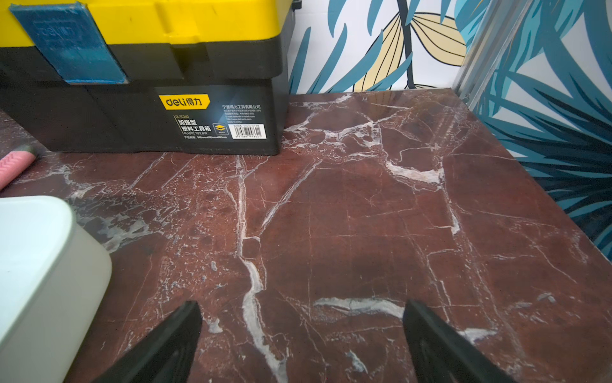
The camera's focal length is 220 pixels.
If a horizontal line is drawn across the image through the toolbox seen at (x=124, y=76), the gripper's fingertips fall below it.
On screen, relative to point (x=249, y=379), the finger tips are higher.
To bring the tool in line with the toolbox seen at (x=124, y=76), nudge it left.
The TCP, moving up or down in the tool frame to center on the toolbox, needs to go 0.086 m up.
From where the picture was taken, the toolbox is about 0.201 m away.
